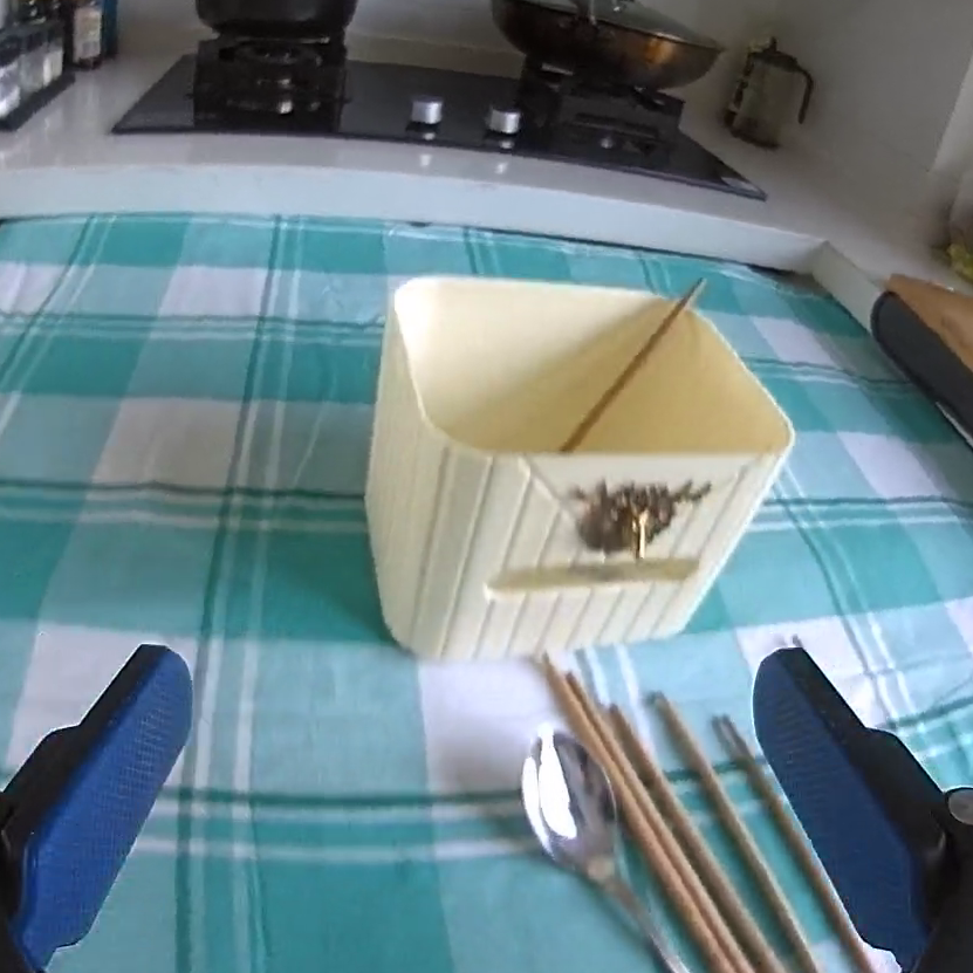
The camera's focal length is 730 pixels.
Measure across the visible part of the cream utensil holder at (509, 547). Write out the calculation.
Real span ≈ 17.5 cm
Opposite edges: (565, 650), (592, 289)
Apparent span = √((592 - 565)² + (650 - 289)²) = 362 px
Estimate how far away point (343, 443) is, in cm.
41.9
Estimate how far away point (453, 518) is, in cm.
25.9
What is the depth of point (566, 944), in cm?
22.6
